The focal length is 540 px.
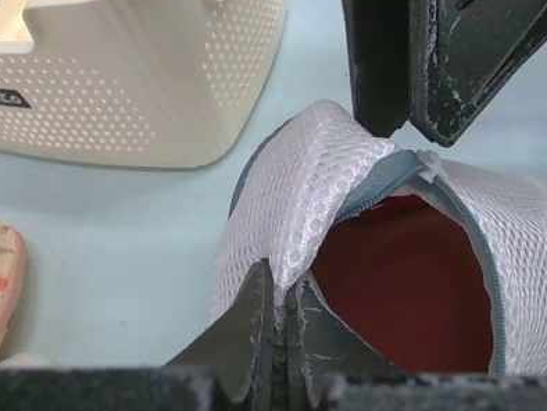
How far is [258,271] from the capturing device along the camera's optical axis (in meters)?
0.134

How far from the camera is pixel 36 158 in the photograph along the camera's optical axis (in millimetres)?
531

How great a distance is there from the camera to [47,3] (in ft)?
1.021

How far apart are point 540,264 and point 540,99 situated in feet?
1.050

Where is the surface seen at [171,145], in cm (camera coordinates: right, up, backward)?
(-8.2, 4.9, -44.2)

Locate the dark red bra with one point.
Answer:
(401, 281)

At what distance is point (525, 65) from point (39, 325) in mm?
456

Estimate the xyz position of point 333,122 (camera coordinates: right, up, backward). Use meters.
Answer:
(0.017, 0.023, -0.153)

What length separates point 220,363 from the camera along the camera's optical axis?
8.2cm

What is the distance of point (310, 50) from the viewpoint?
20.50 inches

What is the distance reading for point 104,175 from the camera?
0.499 meters

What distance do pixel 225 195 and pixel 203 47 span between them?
0.411 ft

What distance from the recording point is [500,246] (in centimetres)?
15.8

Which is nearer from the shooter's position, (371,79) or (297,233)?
(297,233)

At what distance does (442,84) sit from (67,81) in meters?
0.313

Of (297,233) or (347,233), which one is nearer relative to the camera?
(297,233)

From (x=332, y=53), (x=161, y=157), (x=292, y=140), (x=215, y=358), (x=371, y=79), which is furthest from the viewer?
(x=332, y=53)

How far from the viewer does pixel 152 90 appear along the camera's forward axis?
0.385 meters
